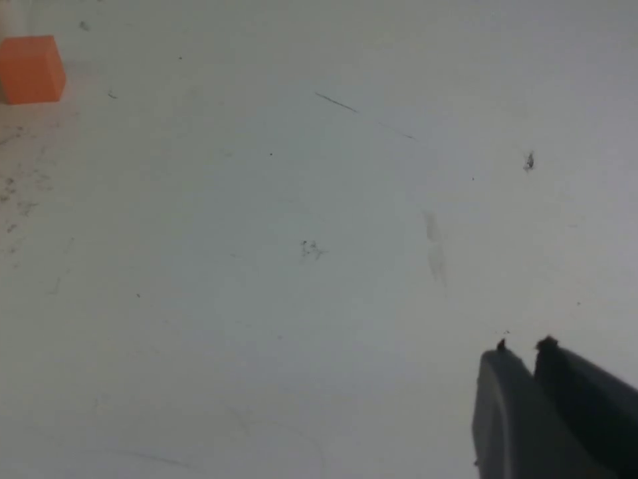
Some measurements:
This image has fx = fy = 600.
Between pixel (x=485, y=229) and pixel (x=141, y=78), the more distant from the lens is pixel (x=141, y=78).
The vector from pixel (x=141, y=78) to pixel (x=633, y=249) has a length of 14 in.
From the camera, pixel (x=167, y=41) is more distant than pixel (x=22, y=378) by 9 in.
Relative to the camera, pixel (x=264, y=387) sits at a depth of 10 in.
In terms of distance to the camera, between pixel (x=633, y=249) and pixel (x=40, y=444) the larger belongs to pixel (x=633, y=249).
